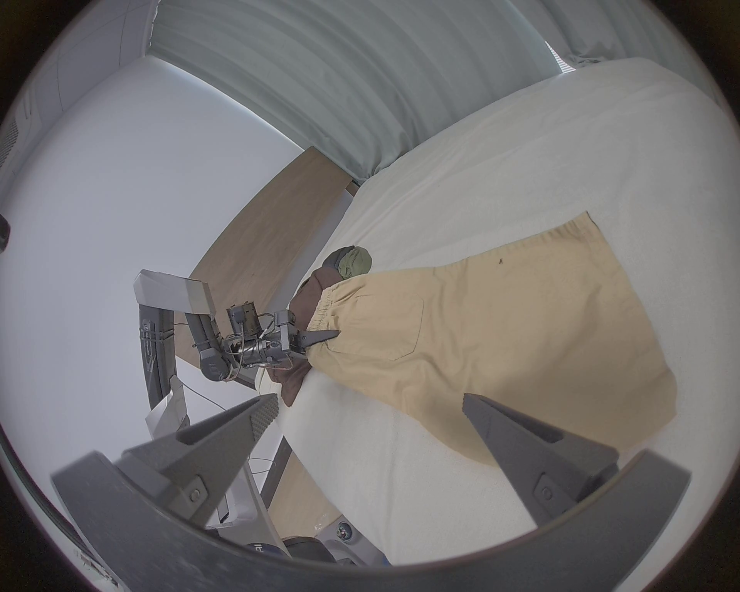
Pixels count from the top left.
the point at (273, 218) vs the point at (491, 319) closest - the point at (491, 319)
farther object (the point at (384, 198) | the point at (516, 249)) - the point at (384, 198)
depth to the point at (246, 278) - 87.7 centimeters
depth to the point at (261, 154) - 103.4 centimeters
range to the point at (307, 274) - 94.9 centimeters
